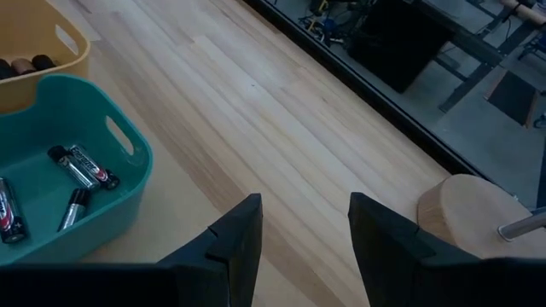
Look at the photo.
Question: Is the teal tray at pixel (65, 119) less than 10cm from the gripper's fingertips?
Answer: no

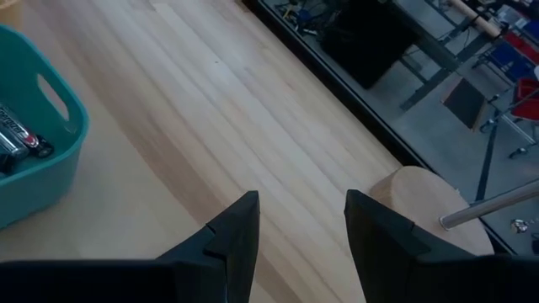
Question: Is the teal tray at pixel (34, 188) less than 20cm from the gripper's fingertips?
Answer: yes

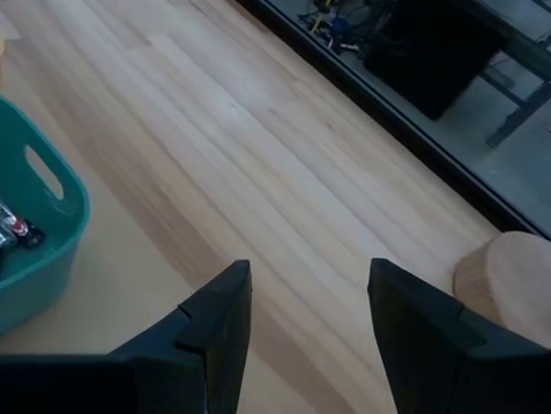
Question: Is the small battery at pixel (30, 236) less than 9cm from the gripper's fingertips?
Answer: no

